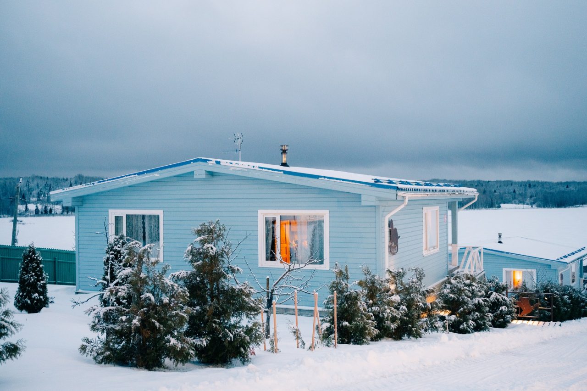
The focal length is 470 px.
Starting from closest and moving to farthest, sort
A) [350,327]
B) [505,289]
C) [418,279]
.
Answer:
[350,327], [418,279], [505,289]

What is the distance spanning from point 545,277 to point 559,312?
7779 mm

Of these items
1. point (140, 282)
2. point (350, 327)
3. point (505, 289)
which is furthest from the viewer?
point (505, 289)

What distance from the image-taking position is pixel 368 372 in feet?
21.9

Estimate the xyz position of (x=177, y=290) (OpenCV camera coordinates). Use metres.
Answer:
(-1.55, 1.27, 6.35)

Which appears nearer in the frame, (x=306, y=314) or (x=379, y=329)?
(x=379, y=329)

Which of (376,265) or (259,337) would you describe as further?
(376,265)

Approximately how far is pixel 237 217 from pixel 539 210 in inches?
3119

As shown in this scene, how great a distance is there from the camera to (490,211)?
78.7 meters

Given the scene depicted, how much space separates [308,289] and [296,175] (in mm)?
2566

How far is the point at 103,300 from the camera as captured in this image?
27.0 feet

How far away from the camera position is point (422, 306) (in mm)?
9484

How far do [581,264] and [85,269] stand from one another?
25075mm

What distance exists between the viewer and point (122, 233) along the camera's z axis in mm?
11641

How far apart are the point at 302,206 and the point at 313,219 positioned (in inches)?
15.2

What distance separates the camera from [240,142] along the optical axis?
14.2m

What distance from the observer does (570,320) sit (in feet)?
48.8

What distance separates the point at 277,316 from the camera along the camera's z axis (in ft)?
35.3

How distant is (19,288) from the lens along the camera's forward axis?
1077 centimetres

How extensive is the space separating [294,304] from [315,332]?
192cm

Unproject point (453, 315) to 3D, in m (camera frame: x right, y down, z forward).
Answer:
(3.74, 2.81, 11.03)

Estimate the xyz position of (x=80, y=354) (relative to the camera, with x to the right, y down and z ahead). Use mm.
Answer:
(-2958, 2211, 6586)

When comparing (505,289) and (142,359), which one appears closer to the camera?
(142,359)
